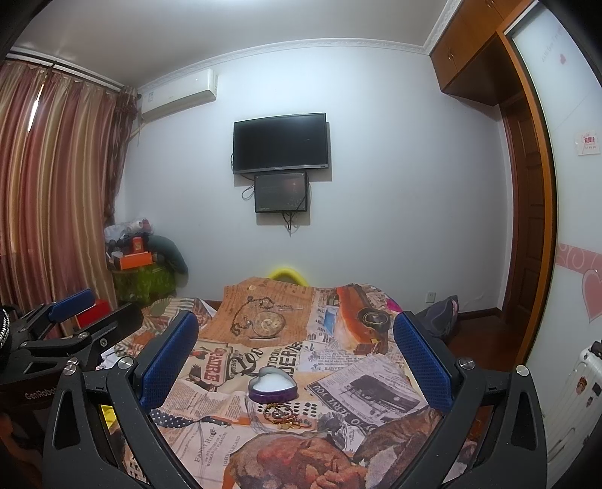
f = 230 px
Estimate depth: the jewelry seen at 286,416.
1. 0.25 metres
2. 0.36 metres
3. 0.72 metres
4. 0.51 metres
2
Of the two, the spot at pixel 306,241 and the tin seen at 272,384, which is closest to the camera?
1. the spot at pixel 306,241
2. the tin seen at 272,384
2
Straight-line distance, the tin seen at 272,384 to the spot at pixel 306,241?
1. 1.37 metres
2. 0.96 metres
1
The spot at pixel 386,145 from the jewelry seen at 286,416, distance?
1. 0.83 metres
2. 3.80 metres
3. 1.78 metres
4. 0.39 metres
3
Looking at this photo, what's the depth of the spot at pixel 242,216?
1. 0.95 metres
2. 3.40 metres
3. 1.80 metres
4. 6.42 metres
3
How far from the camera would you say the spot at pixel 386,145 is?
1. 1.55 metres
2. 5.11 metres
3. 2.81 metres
1
